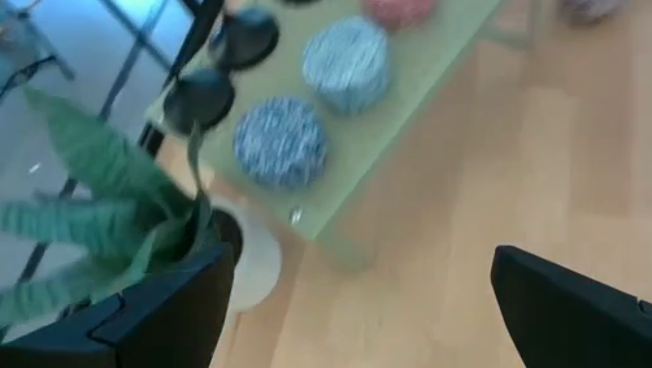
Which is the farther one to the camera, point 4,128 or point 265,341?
point 4,128

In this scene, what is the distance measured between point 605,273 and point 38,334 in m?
0.398

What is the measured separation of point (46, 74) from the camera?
217.7 centimetres

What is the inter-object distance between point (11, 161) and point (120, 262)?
2.172 metres

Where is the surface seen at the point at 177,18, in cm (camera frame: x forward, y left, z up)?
(207.5, 73.6, 81.7)

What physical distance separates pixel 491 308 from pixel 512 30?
12.13 inches

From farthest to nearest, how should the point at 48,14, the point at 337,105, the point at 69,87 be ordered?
the point at 48,14, the point at 69,87, the point at 337,105

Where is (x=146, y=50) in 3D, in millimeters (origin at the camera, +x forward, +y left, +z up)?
(2038, 877, 652)

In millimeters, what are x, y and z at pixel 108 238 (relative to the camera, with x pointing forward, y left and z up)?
(284, 149, -37)

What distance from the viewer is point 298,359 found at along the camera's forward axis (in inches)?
15.26

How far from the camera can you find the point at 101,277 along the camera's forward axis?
0.279 metres

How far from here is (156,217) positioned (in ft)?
1.039

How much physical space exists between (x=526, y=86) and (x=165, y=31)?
200.7 centimetres

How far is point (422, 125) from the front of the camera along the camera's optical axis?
0.454 meters

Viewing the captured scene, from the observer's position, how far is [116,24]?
2.198m

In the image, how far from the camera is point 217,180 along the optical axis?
0.501 meters

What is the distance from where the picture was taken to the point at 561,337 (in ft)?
0.261

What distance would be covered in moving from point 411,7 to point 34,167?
2.123 m

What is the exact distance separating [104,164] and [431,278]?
0.290 meters

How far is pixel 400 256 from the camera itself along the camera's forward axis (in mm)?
401

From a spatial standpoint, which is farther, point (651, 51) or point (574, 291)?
point (651, 51)

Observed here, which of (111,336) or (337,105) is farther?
(337,105)

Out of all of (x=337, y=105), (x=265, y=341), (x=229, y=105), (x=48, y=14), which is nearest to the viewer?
(x=337, y=105)
